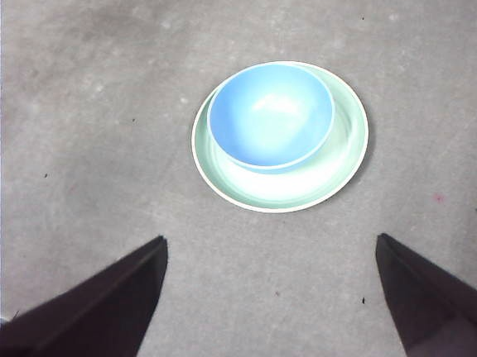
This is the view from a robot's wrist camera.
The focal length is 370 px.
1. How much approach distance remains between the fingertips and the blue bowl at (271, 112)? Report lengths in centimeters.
The blue bowl at (271, 112) is 35.1 centimeters ahead.
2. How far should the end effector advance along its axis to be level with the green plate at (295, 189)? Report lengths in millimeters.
Still 265 millimeters.
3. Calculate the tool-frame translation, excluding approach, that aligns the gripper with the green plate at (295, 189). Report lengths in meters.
It's 0.026 meters right and 0.109 meters down.
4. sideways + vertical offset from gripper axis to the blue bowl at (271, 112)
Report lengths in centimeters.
You'd move 0.1 centimeters left and 4.4 centimeters down.
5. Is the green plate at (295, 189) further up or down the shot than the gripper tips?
In the shot, the green plate at (295, 189) appears further up.
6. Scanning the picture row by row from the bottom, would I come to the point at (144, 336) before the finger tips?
Yes.
